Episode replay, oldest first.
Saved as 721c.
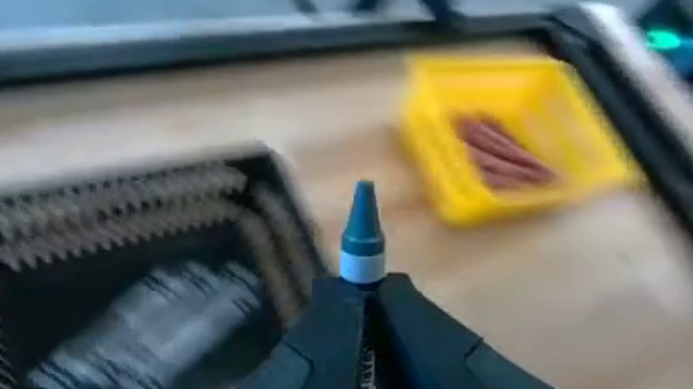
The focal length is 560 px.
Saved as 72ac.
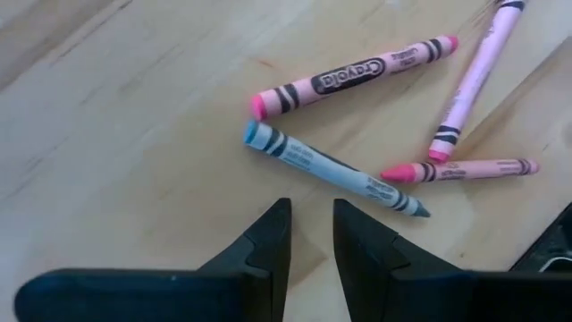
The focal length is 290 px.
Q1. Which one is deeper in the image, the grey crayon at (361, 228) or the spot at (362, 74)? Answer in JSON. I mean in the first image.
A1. {"value": "spot at (362, 74)"}

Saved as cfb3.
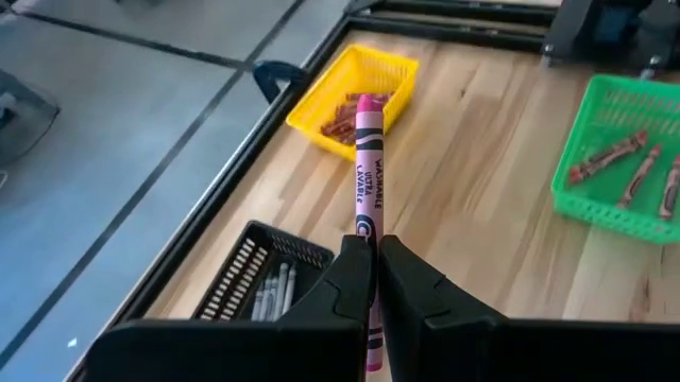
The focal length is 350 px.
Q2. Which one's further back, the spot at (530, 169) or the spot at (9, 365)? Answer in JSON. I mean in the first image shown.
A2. {"value": "spot at (530, 169)"}

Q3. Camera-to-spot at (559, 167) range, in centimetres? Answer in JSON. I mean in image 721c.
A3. {"value_cm": 45.4}

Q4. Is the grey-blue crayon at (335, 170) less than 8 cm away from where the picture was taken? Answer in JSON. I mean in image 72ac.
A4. {"value": false}

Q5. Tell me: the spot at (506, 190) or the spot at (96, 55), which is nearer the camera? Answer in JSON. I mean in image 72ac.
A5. {"value": "spot at (96, 55)"}

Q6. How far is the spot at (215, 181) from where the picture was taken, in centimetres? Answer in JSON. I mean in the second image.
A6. {"value_cm": 9.8}

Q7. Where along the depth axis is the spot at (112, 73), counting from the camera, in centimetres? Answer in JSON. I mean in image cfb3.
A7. {"value_cm": 251.9}

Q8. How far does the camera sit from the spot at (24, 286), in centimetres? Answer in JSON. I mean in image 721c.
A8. {"value_cm": 25.1}

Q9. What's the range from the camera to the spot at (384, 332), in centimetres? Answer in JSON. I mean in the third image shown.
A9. {"value_cm": 8.8}

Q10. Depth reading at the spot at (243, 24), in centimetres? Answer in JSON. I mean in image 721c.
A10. {"value_cm": 39.5}

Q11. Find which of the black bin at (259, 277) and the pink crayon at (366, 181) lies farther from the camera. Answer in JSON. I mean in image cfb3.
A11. {"value": "black bin"}

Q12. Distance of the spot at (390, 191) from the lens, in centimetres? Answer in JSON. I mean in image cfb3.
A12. {"value_cm": 41.6}

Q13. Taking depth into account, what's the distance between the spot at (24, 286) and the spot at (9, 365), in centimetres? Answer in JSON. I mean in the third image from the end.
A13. {"value_cm": 3.7}

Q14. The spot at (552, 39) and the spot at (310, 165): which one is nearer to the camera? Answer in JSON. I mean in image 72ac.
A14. {"value": "spot at (310, 165)"}

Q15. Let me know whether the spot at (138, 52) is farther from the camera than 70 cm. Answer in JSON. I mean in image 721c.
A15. {"value": false}

